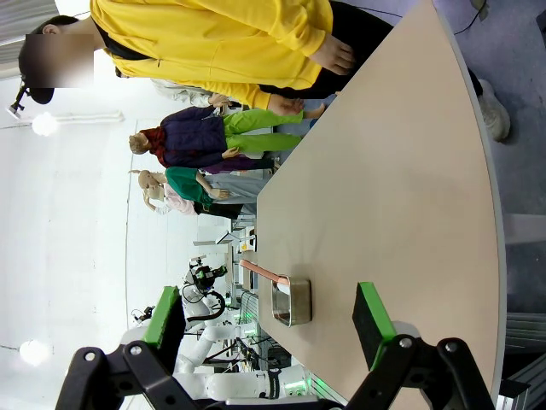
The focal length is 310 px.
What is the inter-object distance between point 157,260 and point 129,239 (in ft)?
1.873

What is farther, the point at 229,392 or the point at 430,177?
the point at 229,392

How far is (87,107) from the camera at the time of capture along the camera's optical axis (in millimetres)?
4413

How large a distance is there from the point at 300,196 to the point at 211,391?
0.793m

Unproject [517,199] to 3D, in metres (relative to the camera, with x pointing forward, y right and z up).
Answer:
(0.892, 0.901, 0.040)

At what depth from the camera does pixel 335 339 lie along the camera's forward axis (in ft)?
1.885

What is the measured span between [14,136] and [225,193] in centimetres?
463.4

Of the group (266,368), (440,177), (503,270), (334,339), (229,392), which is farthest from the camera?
(266,368)

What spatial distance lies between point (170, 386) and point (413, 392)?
374 millimetres

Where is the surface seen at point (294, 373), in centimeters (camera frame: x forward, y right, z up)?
(110.3, 8.3, -64.3)

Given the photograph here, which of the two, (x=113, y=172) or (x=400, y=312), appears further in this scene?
(x=113, y=172)

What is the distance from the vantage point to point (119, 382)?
89 millimetres

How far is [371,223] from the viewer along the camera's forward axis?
1.561 feet

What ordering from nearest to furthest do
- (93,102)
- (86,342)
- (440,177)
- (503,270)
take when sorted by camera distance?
1. (503,270)
2. (440,177)
3. (86,342)
4. (93,102)

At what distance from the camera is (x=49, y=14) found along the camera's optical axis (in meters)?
2.537

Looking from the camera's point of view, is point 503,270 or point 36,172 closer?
point 503,270

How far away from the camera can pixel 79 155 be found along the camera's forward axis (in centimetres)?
450.7

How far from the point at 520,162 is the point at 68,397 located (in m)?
1.287

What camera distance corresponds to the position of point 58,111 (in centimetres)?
424.3

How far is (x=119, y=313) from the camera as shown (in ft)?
14.248

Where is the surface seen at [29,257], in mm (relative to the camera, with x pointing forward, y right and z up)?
(3886, -3983, -770)

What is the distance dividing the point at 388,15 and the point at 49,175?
5.260 m

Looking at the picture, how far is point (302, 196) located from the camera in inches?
31.87
